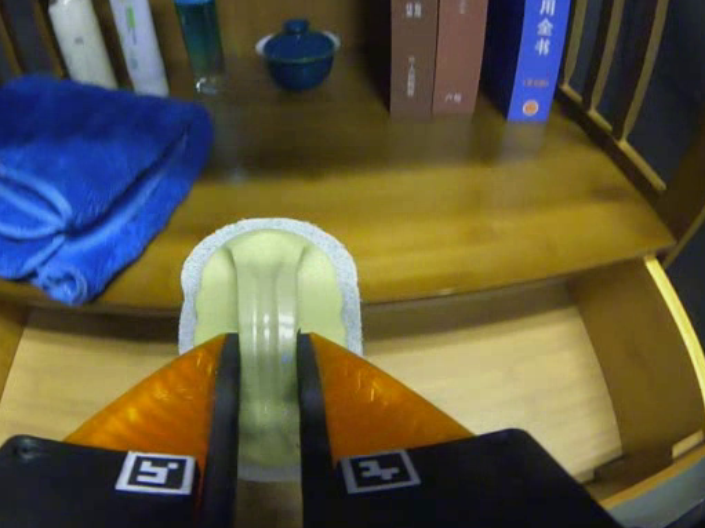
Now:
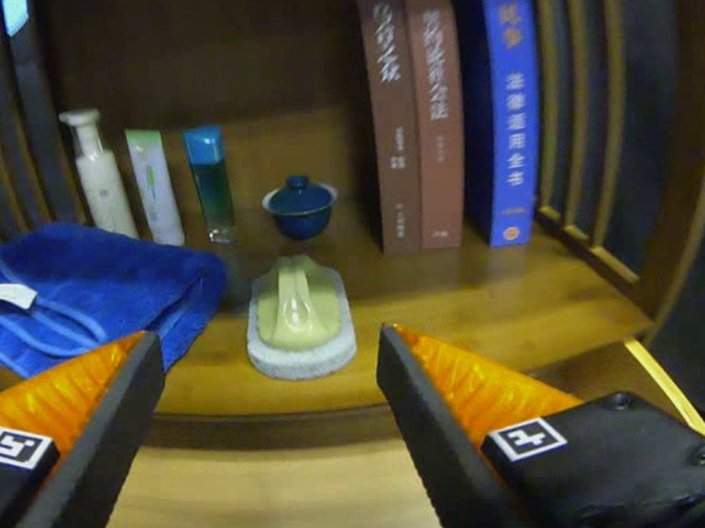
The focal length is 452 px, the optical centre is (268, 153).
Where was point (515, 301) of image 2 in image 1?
[531, 188]
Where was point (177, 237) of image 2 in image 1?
[159, 87]
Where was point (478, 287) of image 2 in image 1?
[490, 165]
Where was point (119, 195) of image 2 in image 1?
[96, 42]
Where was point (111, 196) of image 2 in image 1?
[87, 44]
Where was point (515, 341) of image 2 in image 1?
[530, 236]
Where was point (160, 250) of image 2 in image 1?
[139, 100]
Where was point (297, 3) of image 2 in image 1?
out of view
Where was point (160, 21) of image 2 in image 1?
out of view
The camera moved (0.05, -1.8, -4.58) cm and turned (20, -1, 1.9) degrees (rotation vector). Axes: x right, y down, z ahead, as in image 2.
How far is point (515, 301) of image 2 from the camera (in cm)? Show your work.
In image 1: (531, 188)
Lens distortion: too large to triangulate
Depth by eye ≈ 29.5 cm
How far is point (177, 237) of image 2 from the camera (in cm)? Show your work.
In image 1: (159, 87)
Lens distortion: too large to triangulate
Depth by eye ≈ 49.8 cm
